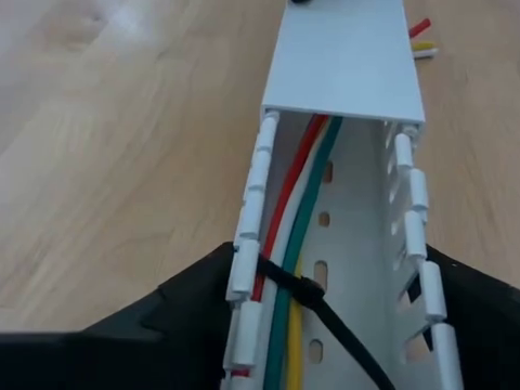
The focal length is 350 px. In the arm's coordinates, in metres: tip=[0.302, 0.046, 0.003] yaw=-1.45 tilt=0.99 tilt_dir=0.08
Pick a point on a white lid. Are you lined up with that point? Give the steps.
White lid: pixel (346, 54)
Going straight down, the gripper lands at: (324, 265)
Offset right in the image: about 0.007 m
Offset up in the image: about 0.065 m
Image right, in the arm's axes = (cos(yaw), sin(yaw)) = (cos(-1.45), sin(-1.45)) = (0.121, -0.993)
Image up, in the arm's axes = (-sin(yaw), cos(yaw)) = (0.993, 0.121)
Move = offset right * image right + offset up * image up = 0.007 * (0.121, -0.993) + 0.065 * (0.993, 0.121) = (0.065, 0.001) m
Goal = tip + move = (0.302, 0.046) + (0.065, 0.001) = (0.367, 0.047) m
Length of the move = sqrt(0.065^2 + 0.001^2) = 0.065 m
Lined up (within 0.02 m)? 0.065 >= 0.02, so no
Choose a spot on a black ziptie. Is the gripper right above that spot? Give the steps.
Black ziptie: pixel (297, 291)
Going straight down, the gripper lands at: (324, 265)
Offset right in the image: about -0.009 m
Offset up in the image: about -0.012 m
Image right, in the arm's axes = (cos(yaw), sin(yaw)) = (cos(-1.45), sin(-1.45)) = (0.121, -0.993)
Image up, in the arm's axes = (-sin(yaw), cos(yaw)) = (0.993, 0.121)
Move = offset right * image right + offset up * image up = -0.009 * (0.121, -0.993) + (-0.012) * (0.993, 0.121) = (-0.013, 0.007) m
Goal = tip + move = (0.302, 0.046) + (-0.013, 0.007) = (0.289, 0.053) m
Length of the move = sqrt((-0.013)^2 + 0.007^2) = 0.015 m
Lined up (within 0.02 m)? 0.015 < 0.02, so yes
